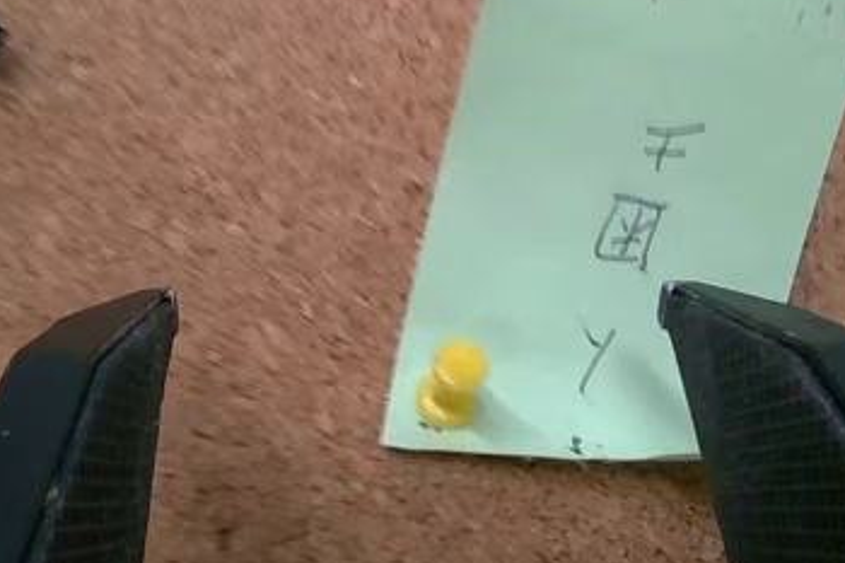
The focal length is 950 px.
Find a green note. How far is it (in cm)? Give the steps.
Pixel: (657, 85)
Opposite edges: (440, 169), (796, 258)
Size in pixels = sqrt((796 - 440)^2 + (258 - 169)^2) = 367 px
Physical size ≈ 5.1 cm
Depth = focal length * physical size / size in pixels = 950 * 5.1 / 367 = 13.2 cm
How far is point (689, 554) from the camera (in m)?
0.116
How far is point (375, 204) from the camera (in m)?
0.140
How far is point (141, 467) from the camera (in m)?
0.089
